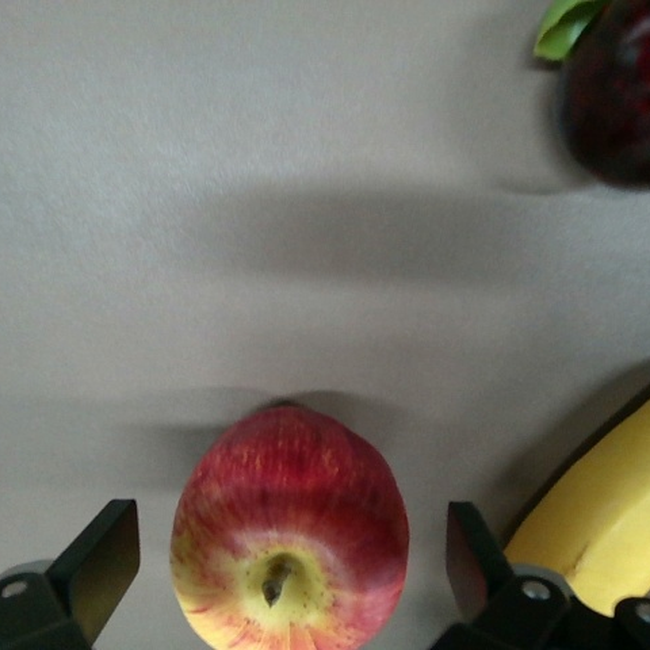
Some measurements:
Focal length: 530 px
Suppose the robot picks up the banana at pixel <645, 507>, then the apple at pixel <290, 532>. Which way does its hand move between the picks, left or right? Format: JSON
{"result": "left"}
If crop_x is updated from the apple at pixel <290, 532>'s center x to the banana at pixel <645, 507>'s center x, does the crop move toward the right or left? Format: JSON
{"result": "right"}
